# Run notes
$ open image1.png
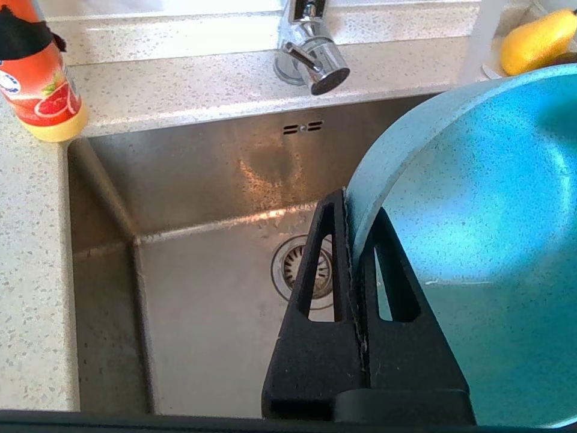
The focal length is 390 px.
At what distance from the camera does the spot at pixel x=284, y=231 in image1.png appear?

22.1 inches, roughly.

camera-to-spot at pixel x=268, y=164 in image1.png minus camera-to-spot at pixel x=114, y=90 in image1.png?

It's 3.7 inches deeper.

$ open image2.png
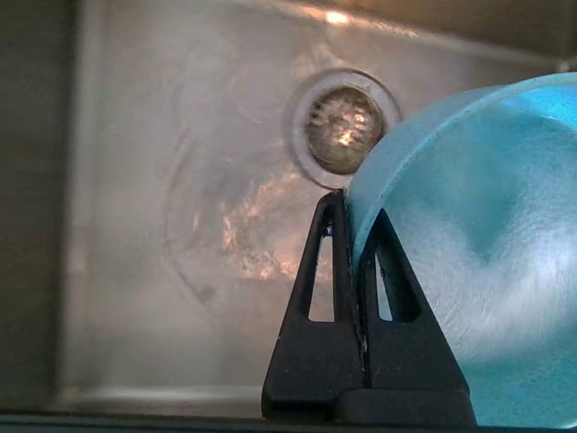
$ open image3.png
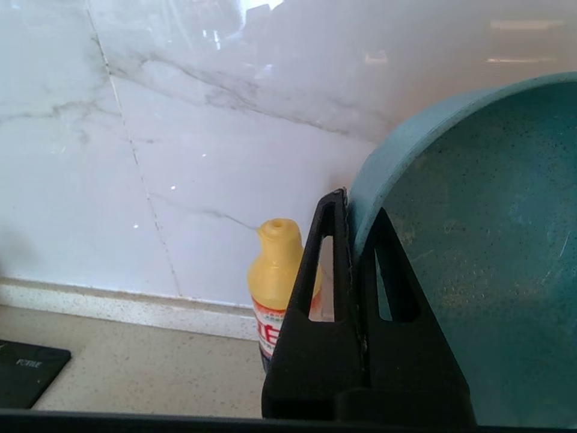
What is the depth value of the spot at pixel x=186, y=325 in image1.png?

Maybe 19.0 inches.

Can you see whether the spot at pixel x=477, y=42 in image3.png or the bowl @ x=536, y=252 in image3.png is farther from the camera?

My answer is the spot at pixel x=477, y=42 in image3.png.

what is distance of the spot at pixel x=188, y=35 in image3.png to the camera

Depth: 14.5 inches.

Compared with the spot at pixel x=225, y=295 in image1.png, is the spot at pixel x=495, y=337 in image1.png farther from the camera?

Nope

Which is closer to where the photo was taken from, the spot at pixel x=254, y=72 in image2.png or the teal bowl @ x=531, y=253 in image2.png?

The teal bowl @ x=531, y=253 in image2.png sits closer.

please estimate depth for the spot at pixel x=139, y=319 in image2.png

The camera is 12.8 inches from the spot at pixel x=139, y=319 in image2.png.

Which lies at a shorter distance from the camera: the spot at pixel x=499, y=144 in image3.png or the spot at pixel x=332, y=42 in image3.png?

It's the spot at pixel x=499, y=144 in image3.png.

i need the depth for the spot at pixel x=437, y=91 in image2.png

About 13.9 inches.

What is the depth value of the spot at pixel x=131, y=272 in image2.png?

I'd say 12.7 inches.

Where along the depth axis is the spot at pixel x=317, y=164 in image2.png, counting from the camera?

Close to 13.5 inches.

